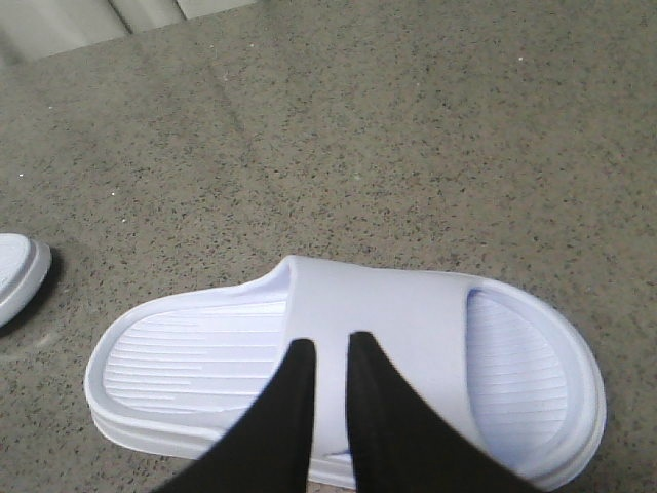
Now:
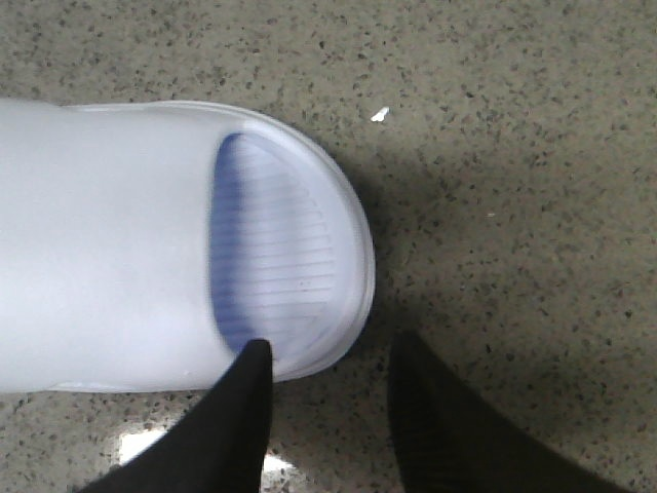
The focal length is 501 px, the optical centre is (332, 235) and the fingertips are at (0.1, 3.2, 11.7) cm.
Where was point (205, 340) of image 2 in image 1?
[465, 422]
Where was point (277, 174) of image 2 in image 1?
[510, 320]
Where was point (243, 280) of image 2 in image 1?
[485, 403]
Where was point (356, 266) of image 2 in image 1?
[587, 392]
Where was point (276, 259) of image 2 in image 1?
[513, 386]
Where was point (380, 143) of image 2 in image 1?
[594, 308]
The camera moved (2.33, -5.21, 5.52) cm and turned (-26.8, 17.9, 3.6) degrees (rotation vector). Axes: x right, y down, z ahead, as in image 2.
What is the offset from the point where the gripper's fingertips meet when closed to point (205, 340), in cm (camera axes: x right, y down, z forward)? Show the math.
Same point in image 1: (465, 422)
Lens distortion: small
Corrected for the turn = (465, 422) rotated by (26.8, -17.9, -3.6) degrees = (303, 173)
Parallax in y = 173 − 340 = -167 px
Pixels from centre = 173 − 235 = -62 px
Depth = (focal length × move down − pixels from centre × move ahead) / parallax = (501 × (-5.21) − (-62) × 5.52) / (-167) = (-2610.21 − (-342.24)) / (-167) = -2267.97 / (-167) = 13.6 cm
Right of the camera = (x − centre x) × depth / focal length = (205 − 332) × 13.6 / 501 = -3.4 cm
Down from the camera = (y − centre y) × depth / focal length = (340 − 235) × 13.6 / 501 = 2.9 cm
From the fingertips = (right, down, depth) − fingertips = (-3.4, 2.9, 13.6) − (0.1, 3.2, 11.7) = (-3.5, -0.3, 1.9) cm
Would closing now pinch that exact spot? no
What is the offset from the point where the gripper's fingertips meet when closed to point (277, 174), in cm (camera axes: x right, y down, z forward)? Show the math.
Same point in image 1: (510, 320)
Lens distortion: small
Corrected for the turn = (510, 320) rotated by (26.8, -17.9, -3.6) degrees = (344, 74)
Parallax in y = 74 − 174 = -100 px
Pixels from centre = 74 − 235 = -161 px
Depth = (focal length × move down − pixels from centre × move ahead) / parallax = (501 × (-5.21) − (-161) × 5.52) / (-100) = (-2610.21 − (-888.72)) / (-100) = -1721.49 / (-100) = 17.2 cm
Right of the camera = (x − centre x) × depth / focal length = (277 − 332) × 17.2 / 501 = -1.9 cm
Down from the camera = (y − centre y) × depth / focal length = (174 − 235) × 17.2 / 501 = -2.1 cm
From the fingertips = (right, down, depth) − fingertips = (-1.9, -2.1, 17.2) − (0.1, 3.2, 11.7) = (-2.0, -5.3, 5.5) cm
Would closing now pinch that exact spot? no
